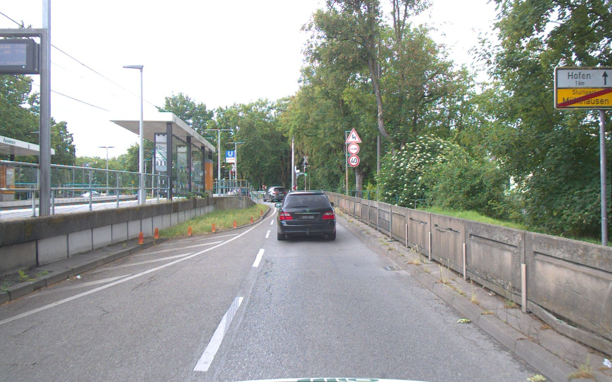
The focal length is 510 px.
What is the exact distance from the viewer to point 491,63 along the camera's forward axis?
1274cm

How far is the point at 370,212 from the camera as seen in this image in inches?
729

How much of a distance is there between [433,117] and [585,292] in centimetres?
2359

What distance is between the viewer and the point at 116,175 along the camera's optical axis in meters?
12.9

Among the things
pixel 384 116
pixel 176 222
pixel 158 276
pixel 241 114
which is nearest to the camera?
pixel 158 276

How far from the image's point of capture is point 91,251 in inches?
435

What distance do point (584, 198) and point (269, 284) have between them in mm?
7179

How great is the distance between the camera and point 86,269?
936 centimetres

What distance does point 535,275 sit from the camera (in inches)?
231

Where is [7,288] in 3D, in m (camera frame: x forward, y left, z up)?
(7.14, 4.21, -1.33)

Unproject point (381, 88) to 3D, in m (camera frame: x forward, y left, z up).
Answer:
(27.65, -3.79, 5.09)

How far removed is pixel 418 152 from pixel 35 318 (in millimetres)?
23803

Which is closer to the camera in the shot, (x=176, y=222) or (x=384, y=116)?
(x=176, y=222)

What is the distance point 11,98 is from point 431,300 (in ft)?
147

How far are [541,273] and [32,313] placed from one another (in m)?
6.06

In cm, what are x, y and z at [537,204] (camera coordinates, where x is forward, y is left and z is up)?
(1247, -549, -39)

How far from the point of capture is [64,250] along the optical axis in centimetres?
981

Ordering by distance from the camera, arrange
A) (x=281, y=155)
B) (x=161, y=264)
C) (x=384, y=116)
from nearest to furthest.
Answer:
1. (x=161, y=264)
2. (x=384, y=116)
3. (x=281, y=155)

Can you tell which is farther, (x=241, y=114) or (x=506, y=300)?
(x=241, y=114)

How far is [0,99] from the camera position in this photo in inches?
1562

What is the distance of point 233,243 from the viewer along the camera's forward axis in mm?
14860

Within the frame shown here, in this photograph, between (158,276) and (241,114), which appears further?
(241,114)

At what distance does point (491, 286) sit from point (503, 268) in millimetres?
522
